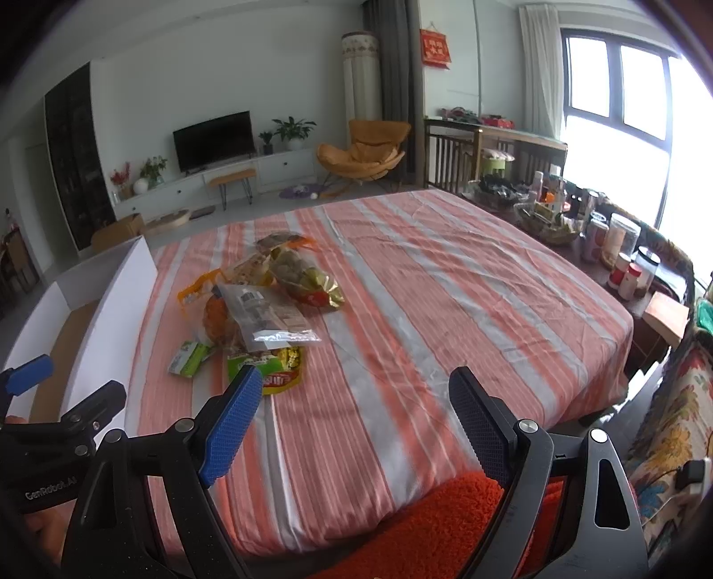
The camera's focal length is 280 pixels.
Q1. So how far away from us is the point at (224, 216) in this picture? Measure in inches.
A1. about 88.9 in

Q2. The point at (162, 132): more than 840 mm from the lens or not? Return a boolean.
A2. true

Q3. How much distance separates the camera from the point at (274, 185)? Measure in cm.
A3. about 268.2 cm

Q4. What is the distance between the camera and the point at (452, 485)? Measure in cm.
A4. about 18.9 cm

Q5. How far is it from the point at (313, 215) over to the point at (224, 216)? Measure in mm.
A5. about 1947 mm

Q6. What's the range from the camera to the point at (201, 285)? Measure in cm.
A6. about 41.7 cm

